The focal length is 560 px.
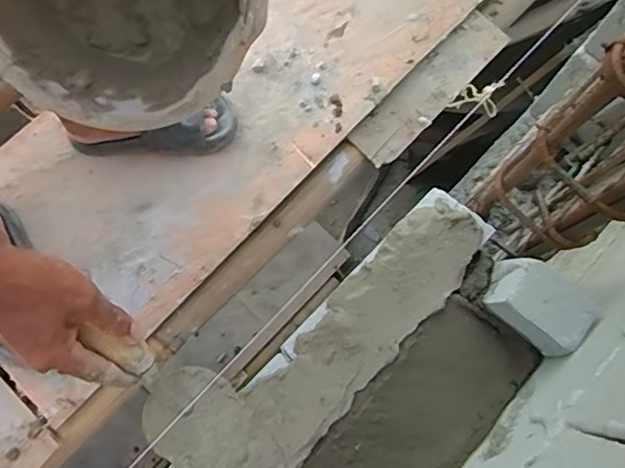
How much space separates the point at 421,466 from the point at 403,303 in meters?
0.144

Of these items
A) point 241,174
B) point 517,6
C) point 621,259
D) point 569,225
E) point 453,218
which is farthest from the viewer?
point 517,6

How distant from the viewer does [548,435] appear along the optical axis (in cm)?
38.8

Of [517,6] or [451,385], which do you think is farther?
[517,6]

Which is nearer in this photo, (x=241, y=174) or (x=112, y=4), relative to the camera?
(x=112, y=4)

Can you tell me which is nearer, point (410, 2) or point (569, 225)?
point (569, 225)

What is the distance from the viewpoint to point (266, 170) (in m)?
0.878

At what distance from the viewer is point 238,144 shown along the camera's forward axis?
89.0 centimetres

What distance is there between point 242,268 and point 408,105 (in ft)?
1.274

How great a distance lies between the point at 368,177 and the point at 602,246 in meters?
2.013

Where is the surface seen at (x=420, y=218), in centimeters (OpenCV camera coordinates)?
(10.6, -1.6, 54.7)

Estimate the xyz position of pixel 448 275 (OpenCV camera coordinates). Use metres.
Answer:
(0.129, 0.040, 0.530)

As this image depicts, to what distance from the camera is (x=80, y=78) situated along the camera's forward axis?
480mm

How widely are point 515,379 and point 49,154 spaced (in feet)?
2.499

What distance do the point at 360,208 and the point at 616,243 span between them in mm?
2205

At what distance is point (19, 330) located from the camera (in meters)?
0.364

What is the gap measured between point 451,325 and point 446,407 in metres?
0.073

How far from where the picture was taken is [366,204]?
2.775 m

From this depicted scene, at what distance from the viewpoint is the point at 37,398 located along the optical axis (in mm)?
785

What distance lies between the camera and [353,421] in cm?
50.2

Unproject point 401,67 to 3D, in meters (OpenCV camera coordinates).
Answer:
(0.148, -0.276, 0.924)

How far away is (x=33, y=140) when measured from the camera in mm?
893

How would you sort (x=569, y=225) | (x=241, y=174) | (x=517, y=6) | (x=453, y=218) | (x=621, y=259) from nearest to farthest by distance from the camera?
(x=569, y=225)
(x=453, y=218)
(x=621, y=259)
(x=241, y=174)
(x=517, y=6)
